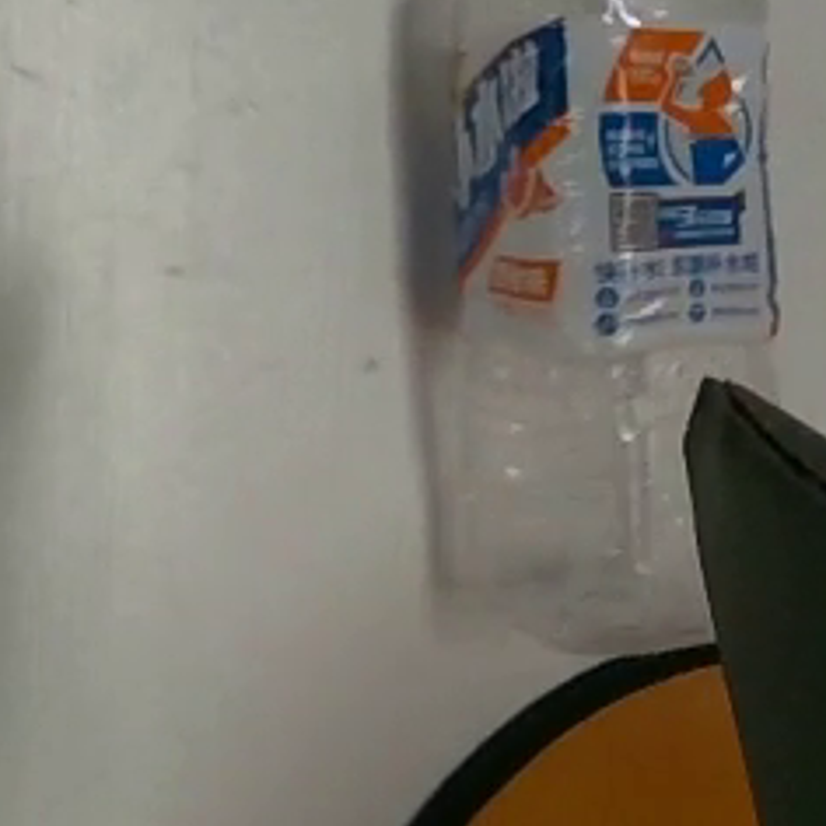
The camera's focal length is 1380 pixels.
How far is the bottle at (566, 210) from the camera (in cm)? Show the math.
Real span ≈ 7.0 cm
Opposite edges: (455, 207), (769, 216)
Span in the image = √((769 - 455)² + (216 - 207)²) = 314 px
Depth = focal length · real span / span in the image = 1380 · 7.0 / 314 = 30.8 cm
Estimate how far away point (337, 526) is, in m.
0.331
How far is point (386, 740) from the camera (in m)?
0.337
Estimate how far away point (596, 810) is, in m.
0.332
